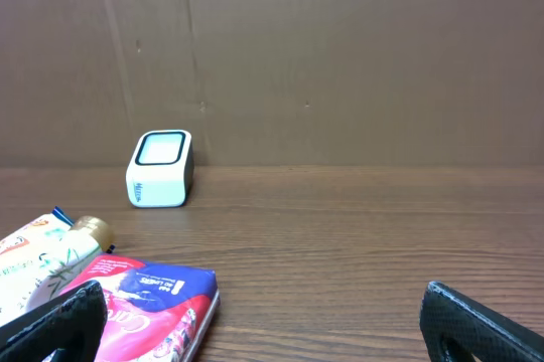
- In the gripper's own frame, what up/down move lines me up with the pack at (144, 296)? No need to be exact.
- 13 cm down
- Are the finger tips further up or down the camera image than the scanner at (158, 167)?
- down
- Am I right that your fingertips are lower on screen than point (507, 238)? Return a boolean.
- true
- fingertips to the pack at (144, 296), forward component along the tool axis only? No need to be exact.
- 13 cm
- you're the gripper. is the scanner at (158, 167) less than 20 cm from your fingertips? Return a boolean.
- false
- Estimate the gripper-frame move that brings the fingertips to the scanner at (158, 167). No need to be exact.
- 16 cm to the left / 12 cm down / 39 cm forward
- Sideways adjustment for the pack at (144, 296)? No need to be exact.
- 10 cm to the left
